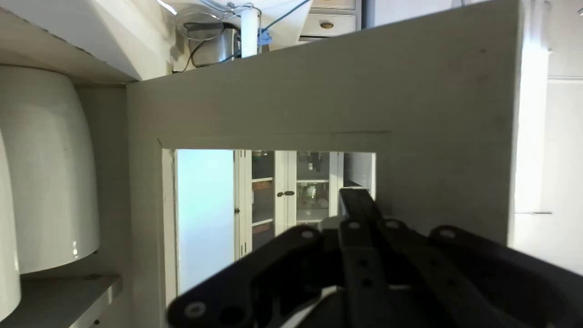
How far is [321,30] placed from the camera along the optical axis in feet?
5.517

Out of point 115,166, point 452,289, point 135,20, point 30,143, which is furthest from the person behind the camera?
point 135,20

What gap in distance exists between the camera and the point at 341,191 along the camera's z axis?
6.53 inches

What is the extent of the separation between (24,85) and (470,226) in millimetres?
303

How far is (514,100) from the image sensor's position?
0.419ft

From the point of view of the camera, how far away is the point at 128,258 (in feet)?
1.083

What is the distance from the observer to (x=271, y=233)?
2.099 metres

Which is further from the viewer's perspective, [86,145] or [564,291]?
[86,145]

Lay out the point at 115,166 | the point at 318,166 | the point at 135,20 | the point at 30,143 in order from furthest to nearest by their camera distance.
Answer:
the point at 318,166 > the point at 135,20 > the point at 115,166 > the point at 30,143

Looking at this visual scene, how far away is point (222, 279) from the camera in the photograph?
0.095m

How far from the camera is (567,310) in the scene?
0.287 feet

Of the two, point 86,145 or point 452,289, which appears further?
point 86,145

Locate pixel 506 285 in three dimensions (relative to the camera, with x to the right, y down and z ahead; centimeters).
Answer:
(6.5, 3.7, 10.2)

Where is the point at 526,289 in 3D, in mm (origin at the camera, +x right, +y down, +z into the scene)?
(68, 36, 98)

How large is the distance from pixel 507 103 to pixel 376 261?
0.085 meters

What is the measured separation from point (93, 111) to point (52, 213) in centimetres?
11.5

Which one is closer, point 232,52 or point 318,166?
point 232,52

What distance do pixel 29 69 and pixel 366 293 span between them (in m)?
0.288

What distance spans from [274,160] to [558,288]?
2.004 meters

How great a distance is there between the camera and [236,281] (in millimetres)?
94

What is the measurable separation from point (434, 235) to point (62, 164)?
26.6 cm

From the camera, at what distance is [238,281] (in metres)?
0.094

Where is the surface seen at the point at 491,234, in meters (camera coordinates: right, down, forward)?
(0.081, 0.028, 0.137)
